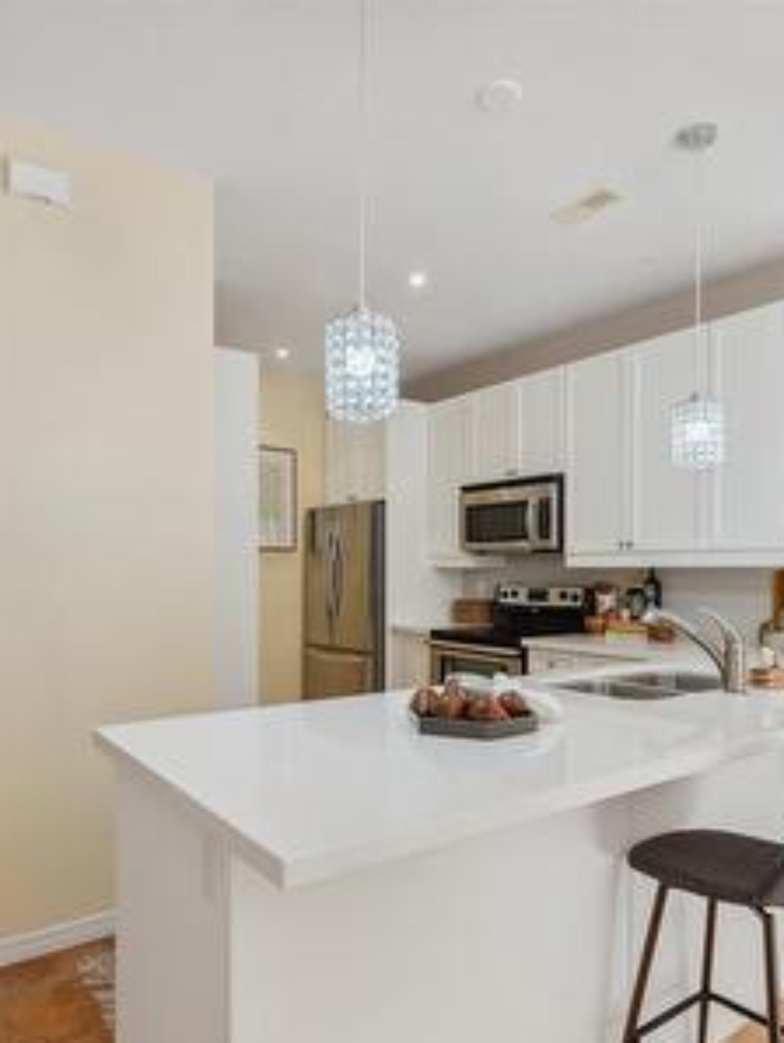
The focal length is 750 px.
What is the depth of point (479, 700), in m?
1.615
